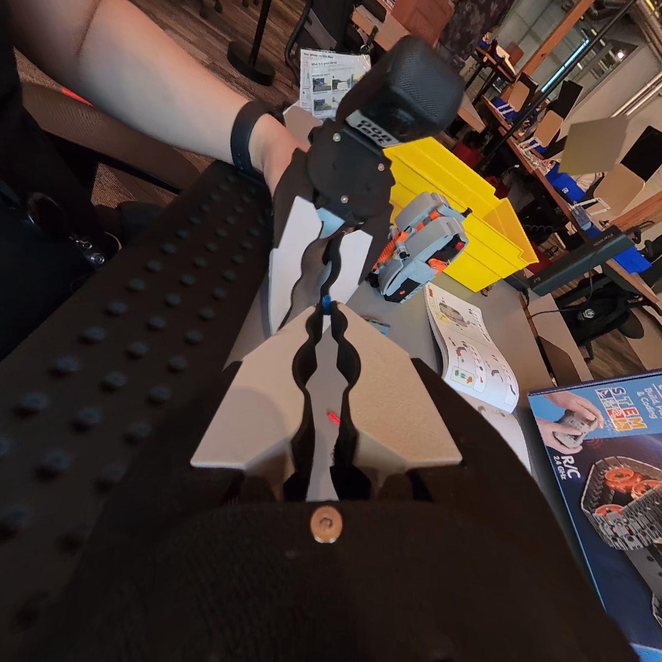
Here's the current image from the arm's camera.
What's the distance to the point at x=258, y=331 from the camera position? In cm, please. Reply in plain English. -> The z-distance from the camera to the point at x=258, y=331 is 24.1 cm.
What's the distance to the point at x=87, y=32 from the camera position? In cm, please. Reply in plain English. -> The z-distance from the camera to the point at x=87, y=32 is 23.8 cm.
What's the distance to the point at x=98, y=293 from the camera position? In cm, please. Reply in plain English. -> The z-distance from the camera to the point at x=98, y=293 is 17.4 cm.
